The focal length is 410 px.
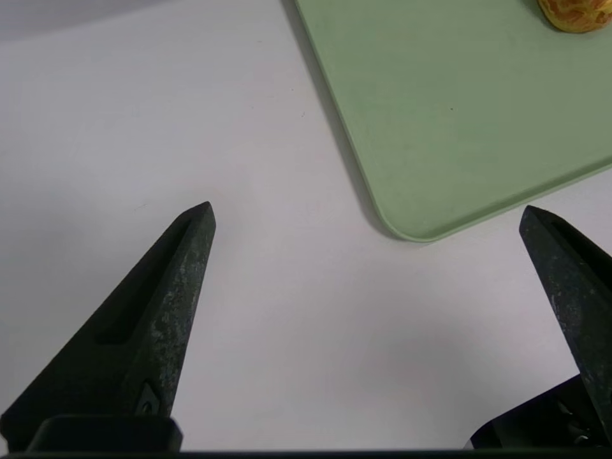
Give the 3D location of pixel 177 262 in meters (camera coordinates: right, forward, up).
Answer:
(-0.030, 0.098, -0.008)

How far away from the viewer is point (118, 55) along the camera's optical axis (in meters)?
0.286

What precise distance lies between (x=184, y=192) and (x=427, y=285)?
18.3cm

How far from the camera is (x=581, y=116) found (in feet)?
1.037

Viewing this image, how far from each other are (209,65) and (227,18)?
3.8cm

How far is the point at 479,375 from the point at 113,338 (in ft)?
0.929

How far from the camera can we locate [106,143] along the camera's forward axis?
0.281 metres

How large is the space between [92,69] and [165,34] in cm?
5.4

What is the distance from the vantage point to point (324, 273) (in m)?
0.288

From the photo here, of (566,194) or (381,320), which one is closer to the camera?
(381,320)

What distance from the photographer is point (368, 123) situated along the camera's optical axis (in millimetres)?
298

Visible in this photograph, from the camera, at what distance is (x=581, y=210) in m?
0.312

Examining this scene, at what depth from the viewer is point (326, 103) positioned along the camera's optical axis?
0.298 m

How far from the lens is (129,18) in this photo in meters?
0.289

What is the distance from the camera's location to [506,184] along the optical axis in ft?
1.001

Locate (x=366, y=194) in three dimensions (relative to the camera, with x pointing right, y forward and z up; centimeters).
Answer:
(4.5, 29.6, 2.5)

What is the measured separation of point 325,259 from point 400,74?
149 mm

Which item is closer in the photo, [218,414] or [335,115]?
[218,414]

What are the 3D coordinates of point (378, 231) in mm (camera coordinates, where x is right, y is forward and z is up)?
(53, 294, -2)

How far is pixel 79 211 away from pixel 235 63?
144mm
